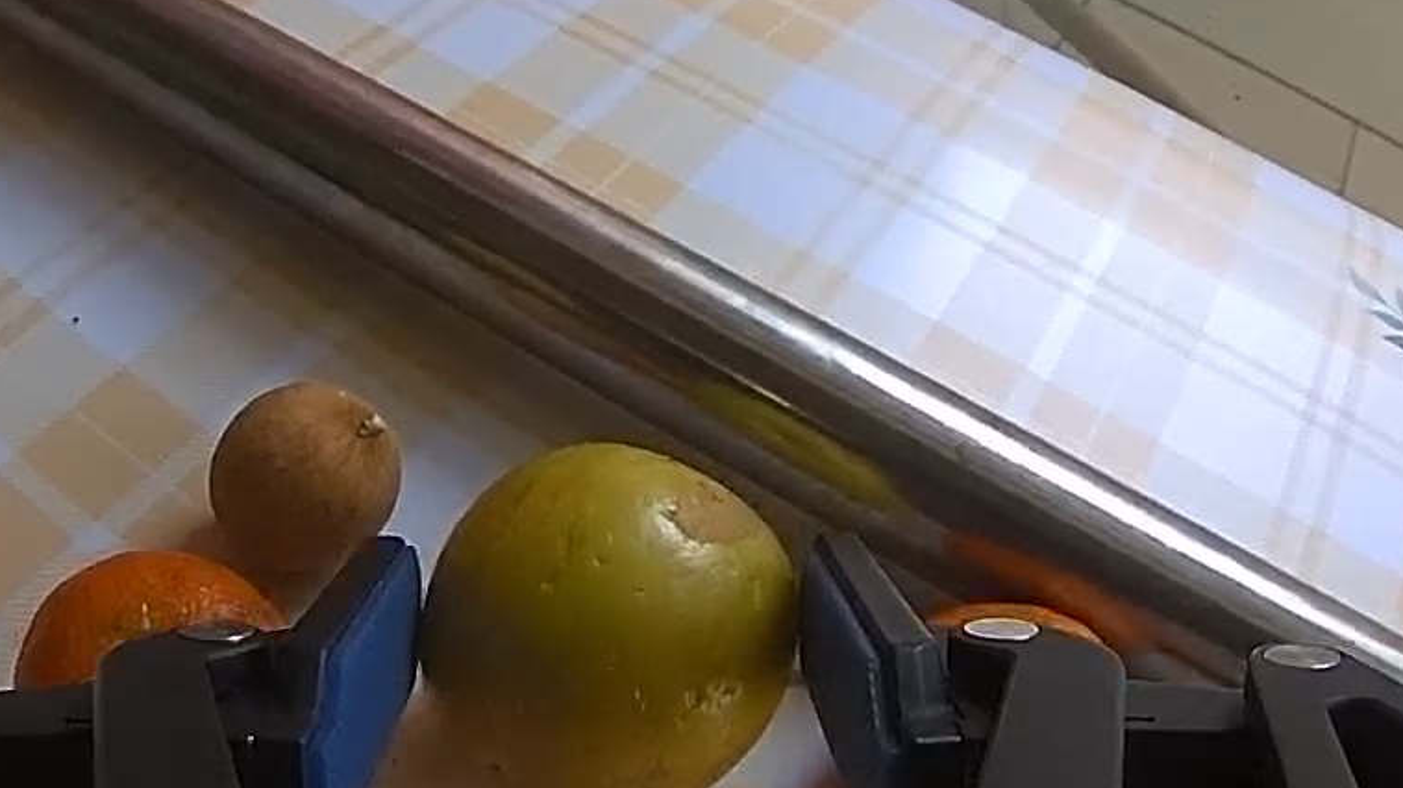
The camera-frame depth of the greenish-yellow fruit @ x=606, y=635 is 13 centimeters.
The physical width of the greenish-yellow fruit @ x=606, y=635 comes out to 4 centimeters.
